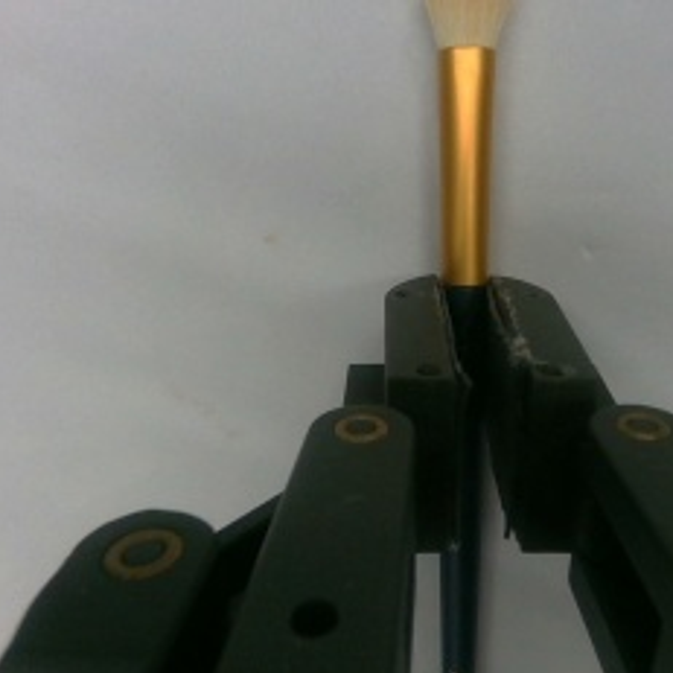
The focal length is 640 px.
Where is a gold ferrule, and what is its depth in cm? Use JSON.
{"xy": [464, 59], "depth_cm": 9.1}
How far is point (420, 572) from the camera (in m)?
0.111
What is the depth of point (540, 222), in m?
0.103
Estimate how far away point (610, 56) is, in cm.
9.6
